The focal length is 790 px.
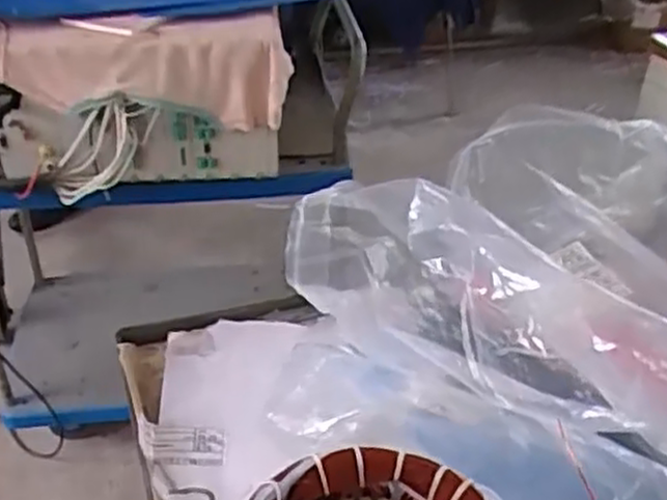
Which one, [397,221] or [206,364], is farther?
[206,364]

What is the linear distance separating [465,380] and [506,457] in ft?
0.181

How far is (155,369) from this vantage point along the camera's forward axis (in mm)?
679

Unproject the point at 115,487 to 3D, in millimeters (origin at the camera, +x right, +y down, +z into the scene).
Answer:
(-457, 497, 1612)

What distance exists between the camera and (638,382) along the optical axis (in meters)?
0.414

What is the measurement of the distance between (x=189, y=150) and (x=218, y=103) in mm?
86

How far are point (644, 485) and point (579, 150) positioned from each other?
0.295 meters

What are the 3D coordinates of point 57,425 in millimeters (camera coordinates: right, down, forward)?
(-578, 368, 1613)

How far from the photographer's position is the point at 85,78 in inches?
44.65

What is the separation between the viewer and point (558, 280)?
0.458 m

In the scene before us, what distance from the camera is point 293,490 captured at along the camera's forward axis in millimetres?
389

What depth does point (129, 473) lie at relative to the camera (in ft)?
5.370

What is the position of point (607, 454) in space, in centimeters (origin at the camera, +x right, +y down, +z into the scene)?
(15.9, 12.0, 46.7)

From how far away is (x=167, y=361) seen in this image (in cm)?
68.4

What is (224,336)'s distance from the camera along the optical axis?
726mm

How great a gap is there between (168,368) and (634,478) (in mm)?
385

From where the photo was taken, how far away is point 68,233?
239.8 cm

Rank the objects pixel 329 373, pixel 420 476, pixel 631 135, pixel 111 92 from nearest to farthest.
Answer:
1. pixel 420 476
2. pixel 329 373
3. pixel 631 135
4. pixel 111 92

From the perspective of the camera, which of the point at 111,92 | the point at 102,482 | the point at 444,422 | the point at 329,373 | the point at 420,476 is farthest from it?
the point at 102,482

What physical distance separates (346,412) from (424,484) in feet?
0.284

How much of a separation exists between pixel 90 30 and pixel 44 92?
110mm

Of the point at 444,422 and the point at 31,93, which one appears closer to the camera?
the point at 444,422

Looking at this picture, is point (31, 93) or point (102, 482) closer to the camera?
point (31, 93)
